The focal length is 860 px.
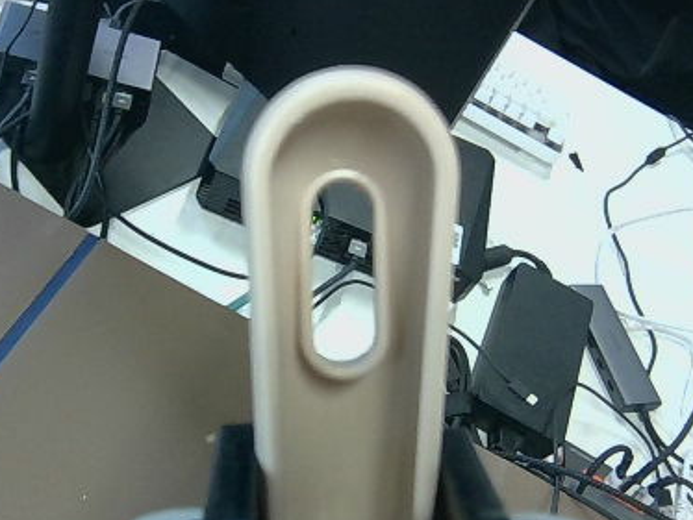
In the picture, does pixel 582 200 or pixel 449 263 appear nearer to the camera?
pixel 449 263

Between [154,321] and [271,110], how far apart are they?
0.527 m

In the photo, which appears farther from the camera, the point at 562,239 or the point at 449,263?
the point at 562,239

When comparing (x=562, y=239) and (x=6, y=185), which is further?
(x=562, y=239)

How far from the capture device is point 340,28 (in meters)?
0.597

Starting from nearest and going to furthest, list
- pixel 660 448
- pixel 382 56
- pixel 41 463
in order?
pixel 41 463 < pixel 382 56 < pixel 660 448

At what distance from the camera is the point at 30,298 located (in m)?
0.601

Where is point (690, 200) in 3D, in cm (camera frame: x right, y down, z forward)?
(41.7, -7.2, 108.4)

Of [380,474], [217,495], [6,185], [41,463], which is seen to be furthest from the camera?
[6,185]

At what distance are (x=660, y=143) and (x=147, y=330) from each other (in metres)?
0.792

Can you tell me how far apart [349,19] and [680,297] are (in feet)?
1.793

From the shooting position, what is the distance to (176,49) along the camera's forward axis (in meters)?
0.870

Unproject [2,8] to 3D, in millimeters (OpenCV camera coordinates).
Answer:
(-338, -249, 828)

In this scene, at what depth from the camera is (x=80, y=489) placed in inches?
20.82

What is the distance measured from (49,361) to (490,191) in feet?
1.636

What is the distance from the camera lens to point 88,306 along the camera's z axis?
618mm

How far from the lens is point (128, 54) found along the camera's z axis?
782 mm

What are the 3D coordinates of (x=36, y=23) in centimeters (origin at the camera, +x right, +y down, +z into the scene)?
(-28.6, -21.9, 77.8)

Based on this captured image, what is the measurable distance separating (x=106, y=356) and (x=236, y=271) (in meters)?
0.167

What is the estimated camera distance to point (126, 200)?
735 mm

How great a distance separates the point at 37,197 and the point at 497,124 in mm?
540

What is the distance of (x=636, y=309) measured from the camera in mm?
905

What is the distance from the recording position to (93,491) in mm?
531
